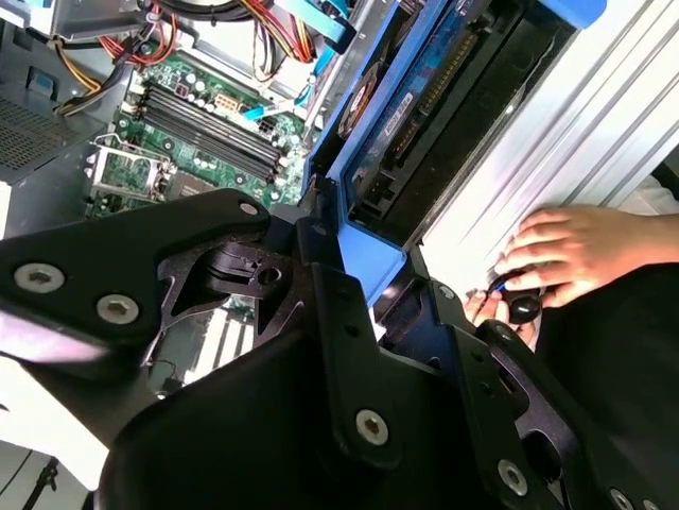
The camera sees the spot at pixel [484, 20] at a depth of 113 mm.
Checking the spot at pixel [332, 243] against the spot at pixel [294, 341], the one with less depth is the spot at pixel [294, 341].
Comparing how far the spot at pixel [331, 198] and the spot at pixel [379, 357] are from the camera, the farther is the spot at pixel [331, 198].
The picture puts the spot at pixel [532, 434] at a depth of 103 mm.
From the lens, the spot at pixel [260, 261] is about 105 mm away.
